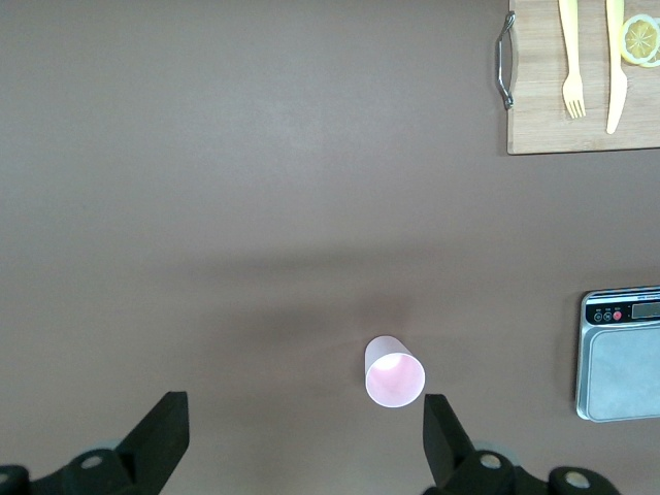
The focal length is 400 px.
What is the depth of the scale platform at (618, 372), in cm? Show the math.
Actual span ≈ 20.0 cm
Edge pixels: (618, 289), (618, 420)
Apparent span = 420 - 289 = 131 px
Depth = focal length · actual span / apparent span = 400 · 20.0 / 131 = 61.1 cm
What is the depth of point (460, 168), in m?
0.54
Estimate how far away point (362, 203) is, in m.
0.54
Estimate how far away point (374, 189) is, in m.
0.54
